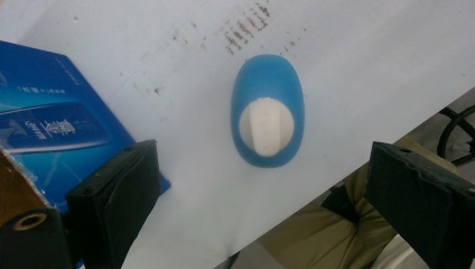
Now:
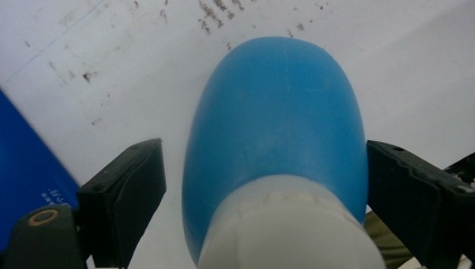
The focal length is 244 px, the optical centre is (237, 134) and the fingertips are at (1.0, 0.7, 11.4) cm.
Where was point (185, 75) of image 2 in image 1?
[219, 83]
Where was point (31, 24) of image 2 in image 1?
[124, 62]
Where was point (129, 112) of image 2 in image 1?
[184, 111]
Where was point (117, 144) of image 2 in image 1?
[177, 133]
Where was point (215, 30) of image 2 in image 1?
[237, 52]
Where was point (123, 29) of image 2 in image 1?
[179, 58]
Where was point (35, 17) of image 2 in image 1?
[126, 57]
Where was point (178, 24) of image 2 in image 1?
[213, 51]
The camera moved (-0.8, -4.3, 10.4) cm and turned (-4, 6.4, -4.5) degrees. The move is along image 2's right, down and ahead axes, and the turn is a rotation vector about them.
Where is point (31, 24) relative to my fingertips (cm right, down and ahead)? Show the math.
Match in image 1: (124, 62)
Lens distortion: small
Without the rotation = (124, 62) rotated by (4, -6.4, 4.5) degrees = (93, 27)
Disparity in x = 93 − 31 = 62 px
Pixels from centre = 93 − 237 = -144 px
Depth = (focal length × move right − pixels from centre × move ahead) / disparity = (244 × (-0.8) − (-144) × 10.4) / 62 = (-195.2 − (-1497.6)) / 62 = 1302.4 / 62 = 21.0 cm
Right of the camera ≈ -17.9 cm
Down from the camera ≈ -9.6 cm
From the fingertips = (right, down, depth) − fingertips = (-17.9, -9.6, 21.0) − (1.0, 0.7, 11.4) = (-18.9, -10.3, 9.6) cm
If I closed now, would that point be between the fingertips? no
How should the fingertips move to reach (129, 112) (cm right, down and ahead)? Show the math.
Match in image 1: (184, 111)
Lens distortion: small
Without the rotation = (184, 111) rotated by (4, -6.4, 4.5) degrees = (157, 87)
Disparity in x = 157 − 129 = 28 px
Pixels from centre = 157 − 237 = -80 px
Depth = (focal length × move right − pixels from centre × move ahead) / disparity = (244 × (-0.8) − (-80) × 10.4) / 28 = (-195.2 − (-832)) / 28 = 636.8 / 28 = 22.7 cm
Right of the camera = (x − centre x) × depth / focal length = (129 − 237) × 22.7 / 244 = -10.0 cm
Down from the camera = (y − centre y) × depth / focal length = (112 − 134) × 22.7 / 244 = -2.0 cm
From the fingertips = (right, down, depth) − fingertips = (-10.0, -2.0, 22.7) − (1.0, 0.7, 11.4) = (-11.0, -2.7, 11.3) cm
If I closed now, would that point be between the fingertips? no
